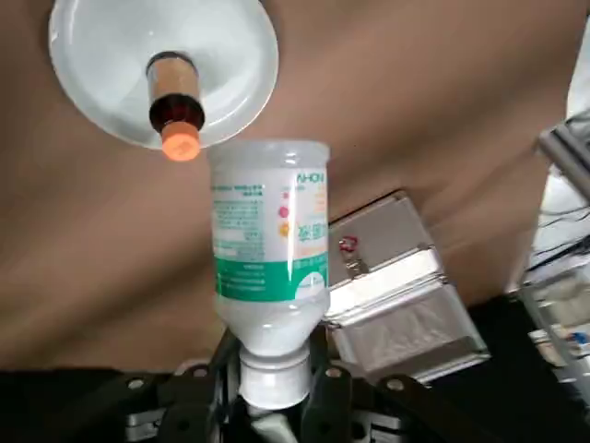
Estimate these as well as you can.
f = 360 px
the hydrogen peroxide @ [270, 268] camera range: 12.0 centimetres
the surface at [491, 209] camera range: 79.9 centimetres
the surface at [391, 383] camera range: 10.3 centimetres
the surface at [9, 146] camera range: 35.4 centimetres
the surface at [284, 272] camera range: 12.1 centimetres
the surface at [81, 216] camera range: 46.6 centimetres
